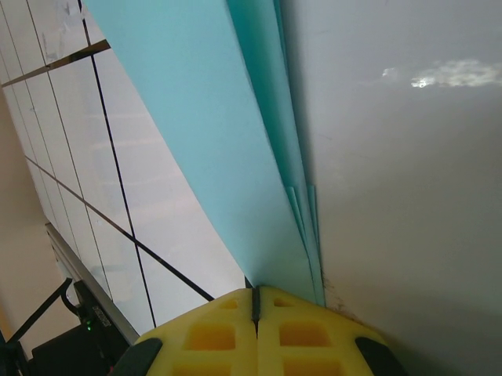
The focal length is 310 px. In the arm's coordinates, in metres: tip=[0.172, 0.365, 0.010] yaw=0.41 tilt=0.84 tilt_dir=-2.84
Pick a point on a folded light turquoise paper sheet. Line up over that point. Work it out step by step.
Folded light turquoise paper sheet: pixel (212, 133)
Spot straight below the gripper: (266, 299)
Offset right in the picture ≈ -0.011 m
Offset up in the picture ≈ 0.050 m
Picture right, in the arm's axes = (cos(yaw), sin(yaw)) = (cos(0.41), sin(0.41)) = (0.917, 0.399)
Picture up, in the arm's axes = (-sin(yaw), cos(yaw)) = (-0.399, 0.917)
Move = offset right · picture right + offset up · picture up = -0.011 · (0.917, 0.399) + 0.050 · (-0.399, 0.917) = (-0.030, 0.041) m
New position = tip + move = (0.172, 0.365) + (-0.030, 0.041) = (0.142, 0.406) m
Distance to move = √((-0.030)² + 0.041²) = 0.051 m
Lined up before the move (within 0.02 m)? 0.051 ≥ 0.02, so no
